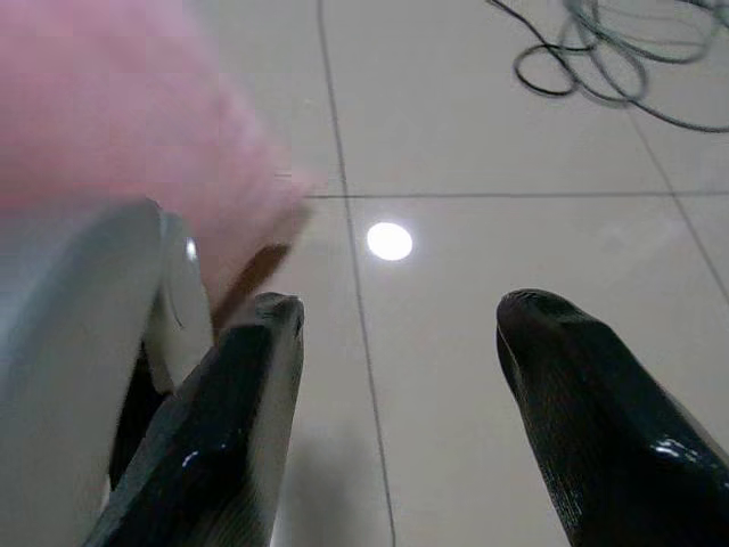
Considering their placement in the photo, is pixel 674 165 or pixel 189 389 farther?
pixel 674 165

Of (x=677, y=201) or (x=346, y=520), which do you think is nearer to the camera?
(x=346, y=520)

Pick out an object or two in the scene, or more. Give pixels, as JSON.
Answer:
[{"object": "pillow", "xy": [138, 103]}]

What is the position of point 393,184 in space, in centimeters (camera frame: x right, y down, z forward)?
(4.5, -12.7, 69.3)

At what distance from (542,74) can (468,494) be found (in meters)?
0.75

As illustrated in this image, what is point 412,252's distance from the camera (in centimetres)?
64.0

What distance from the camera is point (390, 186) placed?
0.69 m

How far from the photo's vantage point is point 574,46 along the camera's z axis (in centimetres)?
92.8

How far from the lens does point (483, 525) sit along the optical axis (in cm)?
48.3

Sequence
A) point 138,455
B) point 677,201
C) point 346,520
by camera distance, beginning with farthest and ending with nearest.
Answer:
point 677,201 > point 346,520 > point 138,455

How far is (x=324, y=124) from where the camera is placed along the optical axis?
0.73 metres

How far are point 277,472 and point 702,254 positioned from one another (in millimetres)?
866

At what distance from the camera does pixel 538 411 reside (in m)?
0.08

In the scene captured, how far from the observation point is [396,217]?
2.182 feet

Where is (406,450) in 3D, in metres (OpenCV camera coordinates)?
(0.047, 0.199, 0.509)

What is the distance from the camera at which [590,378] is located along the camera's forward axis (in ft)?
0.21

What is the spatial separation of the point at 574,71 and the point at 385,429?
0.77 metres

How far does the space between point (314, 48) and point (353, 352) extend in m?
0.56
